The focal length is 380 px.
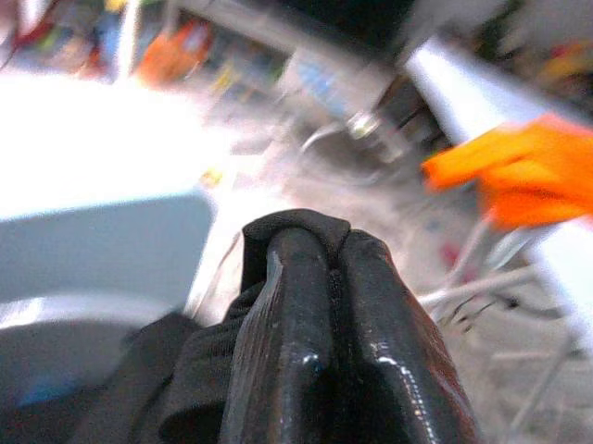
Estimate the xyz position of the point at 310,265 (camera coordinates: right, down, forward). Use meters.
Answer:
(0.002, 0.008, 0.071)

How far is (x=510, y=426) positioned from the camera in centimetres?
103.5

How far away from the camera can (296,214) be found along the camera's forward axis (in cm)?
9.7

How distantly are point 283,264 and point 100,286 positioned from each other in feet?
0.92

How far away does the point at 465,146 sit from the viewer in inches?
15.87

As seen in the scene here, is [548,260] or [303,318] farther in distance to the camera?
[548,260]

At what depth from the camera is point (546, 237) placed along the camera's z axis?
0.30m

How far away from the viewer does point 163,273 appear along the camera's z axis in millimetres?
347

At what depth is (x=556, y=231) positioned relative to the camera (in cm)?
30.1

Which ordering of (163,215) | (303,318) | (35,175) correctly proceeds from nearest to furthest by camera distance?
(303,318) < (163,215) < (35,175)

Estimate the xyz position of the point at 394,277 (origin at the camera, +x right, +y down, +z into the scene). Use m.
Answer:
(0.018, 0.010, 0.070)

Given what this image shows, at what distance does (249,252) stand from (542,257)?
0.955 ft

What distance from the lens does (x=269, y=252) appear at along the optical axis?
0.09 metres

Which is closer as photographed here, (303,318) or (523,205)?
(303,318)

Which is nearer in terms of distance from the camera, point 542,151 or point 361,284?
point 361,284

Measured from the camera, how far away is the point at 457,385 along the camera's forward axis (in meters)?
0.06

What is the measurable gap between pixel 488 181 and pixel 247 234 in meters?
0.29

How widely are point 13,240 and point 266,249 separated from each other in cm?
22.1

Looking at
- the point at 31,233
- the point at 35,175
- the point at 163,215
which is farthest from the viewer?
the point at 35,175

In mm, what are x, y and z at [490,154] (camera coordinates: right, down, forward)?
(193, -68, 374)

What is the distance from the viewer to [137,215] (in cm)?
29.2

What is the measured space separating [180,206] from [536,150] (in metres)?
0.34

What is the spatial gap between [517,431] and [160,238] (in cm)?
117.6
